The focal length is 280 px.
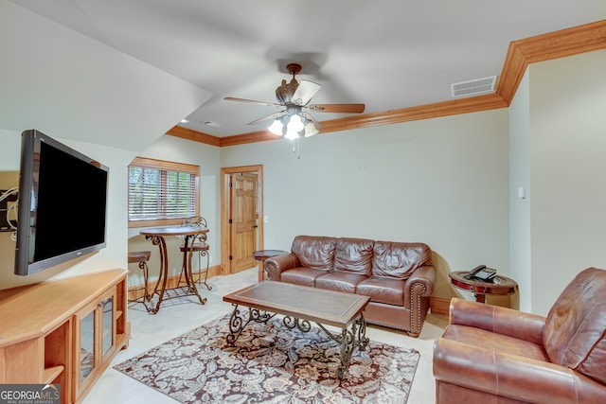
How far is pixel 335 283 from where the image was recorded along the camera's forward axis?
341 centimetres

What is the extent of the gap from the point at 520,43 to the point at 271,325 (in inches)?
139

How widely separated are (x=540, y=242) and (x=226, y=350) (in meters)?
2.87

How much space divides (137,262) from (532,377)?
4.11m

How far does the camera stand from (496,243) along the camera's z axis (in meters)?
3.31

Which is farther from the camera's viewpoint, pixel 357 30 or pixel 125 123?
pixel 125 123

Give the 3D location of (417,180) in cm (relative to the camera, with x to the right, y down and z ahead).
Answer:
(155, -30, 379)

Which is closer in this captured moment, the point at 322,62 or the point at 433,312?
the point at 322,62

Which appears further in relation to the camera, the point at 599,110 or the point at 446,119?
the point at 446,119

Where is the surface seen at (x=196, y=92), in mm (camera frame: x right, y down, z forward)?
(-1172, -1209, 3066)

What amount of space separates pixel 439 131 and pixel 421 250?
156 cm

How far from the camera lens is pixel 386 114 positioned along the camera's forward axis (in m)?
3.91

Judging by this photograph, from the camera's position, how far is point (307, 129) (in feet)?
10.2

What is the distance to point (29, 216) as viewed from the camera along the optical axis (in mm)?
1516

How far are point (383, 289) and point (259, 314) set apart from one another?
1491mm

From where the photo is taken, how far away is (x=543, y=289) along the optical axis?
2242mm

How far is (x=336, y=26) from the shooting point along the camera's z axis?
2.03 metres

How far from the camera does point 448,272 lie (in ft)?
11.7

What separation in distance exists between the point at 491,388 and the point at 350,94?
292cm

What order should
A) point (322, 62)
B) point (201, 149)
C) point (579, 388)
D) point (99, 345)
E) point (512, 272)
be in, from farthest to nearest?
1. point (201, 149)
2. point (512, 272)
3. point (322, 62)
4. point (99, 345)
5. point (579, 388)

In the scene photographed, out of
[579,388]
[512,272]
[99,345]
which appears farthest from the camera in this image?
[512,272]

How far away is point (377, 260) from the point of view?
3754 mm

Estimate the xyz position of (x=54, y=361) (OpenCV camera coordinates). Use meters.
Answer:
(-1.53, 0.98, 1.71)
